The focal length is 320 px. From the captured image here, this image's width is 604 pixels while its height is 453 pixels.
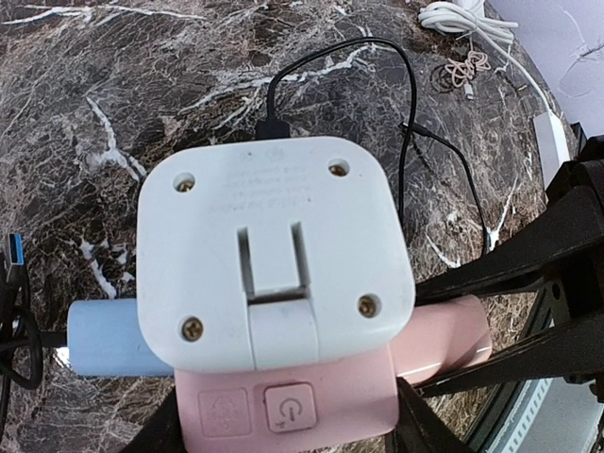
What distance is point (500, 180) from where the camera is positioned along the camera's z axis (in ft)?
0.982

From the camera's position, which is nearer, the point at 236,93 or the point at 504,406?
the point at 236,93

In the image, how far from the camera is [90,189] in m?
0.163

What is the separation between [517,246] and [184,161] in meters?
0.107

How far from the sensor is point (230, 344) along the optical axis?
0.065 metres

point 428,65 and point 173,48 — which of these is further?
point 428,65

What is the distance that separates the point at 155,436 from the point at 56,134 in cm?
18.5

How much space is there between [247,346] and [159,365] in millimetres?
34

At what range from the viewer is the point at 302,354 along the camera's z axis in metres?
0.067

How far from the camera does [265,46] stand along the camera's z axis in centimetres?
22.0

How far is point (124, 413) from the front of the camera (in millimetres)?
149

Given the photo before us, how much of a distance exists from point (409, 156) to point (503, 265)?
178 millimetres

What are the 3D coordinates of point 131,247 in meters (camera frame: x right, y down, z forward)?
(-0.092, 0.011, 0.168)

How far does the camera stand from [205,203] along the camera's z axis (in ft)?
0.252

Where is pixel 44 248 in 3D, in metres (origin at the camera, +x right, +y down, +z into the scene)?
(-0.143, 0.012, 0.148)

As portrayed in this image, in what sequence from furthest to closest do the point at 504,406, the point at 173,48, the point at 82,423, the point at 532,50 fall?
the point at 532,50
the point at 504,406
the point at 173,48
the point at 82,423

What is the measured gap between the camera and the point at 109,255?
0.533ft

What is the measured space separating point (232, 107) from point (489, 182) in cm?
26.0

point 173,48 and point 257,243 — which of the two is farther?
point 173,48

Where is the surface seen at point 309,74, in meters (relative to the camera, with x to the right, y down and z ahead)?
(0.012, -0.118, 0.229)

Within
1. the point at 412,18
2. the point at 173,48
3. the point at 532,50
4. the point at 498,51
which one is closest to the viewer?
the point at 173,48

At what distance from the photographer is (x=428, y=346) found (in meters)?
0.094

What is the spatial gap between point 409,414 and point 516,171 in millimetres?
361
